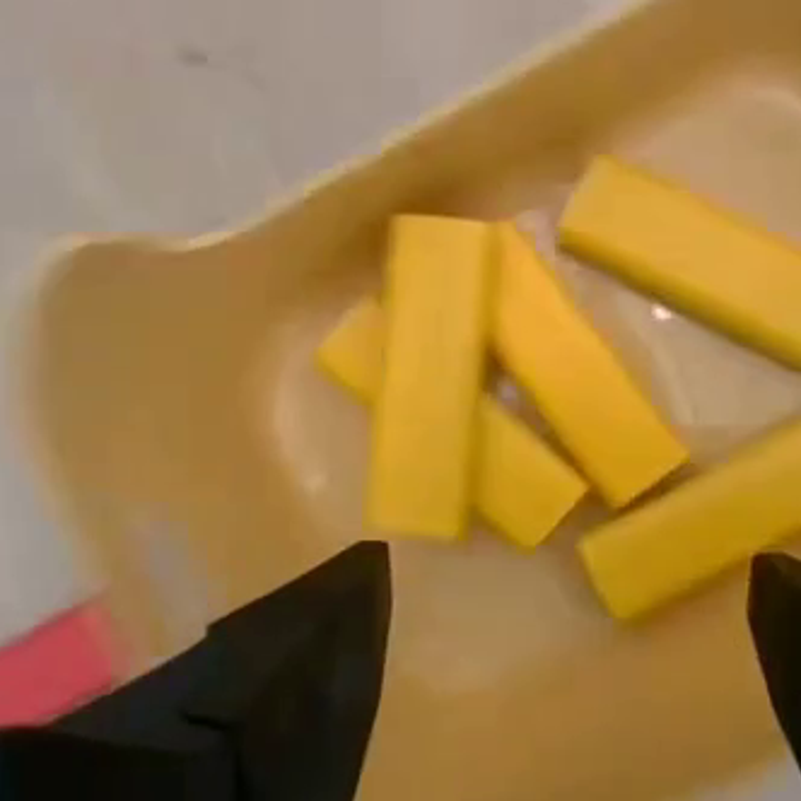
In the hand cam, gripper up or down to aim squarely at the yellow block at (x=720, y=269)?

Should be up.

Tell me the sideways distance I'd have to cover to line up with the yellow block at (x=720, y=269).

Roughly 4.2 centimeters right.

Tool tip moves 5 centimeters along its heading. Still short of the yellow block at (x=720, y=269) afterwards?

yes

